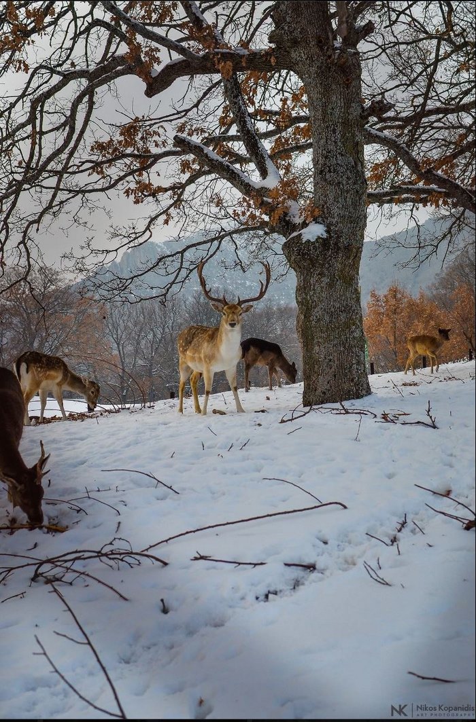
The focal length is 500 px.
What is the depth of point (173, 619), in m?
2.67
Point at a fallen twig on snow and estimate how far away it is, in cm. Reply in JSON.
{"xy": [243, 521], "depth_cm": 274.6}
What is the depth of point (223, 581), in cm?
292.3
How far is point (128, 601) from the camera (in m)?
2.71
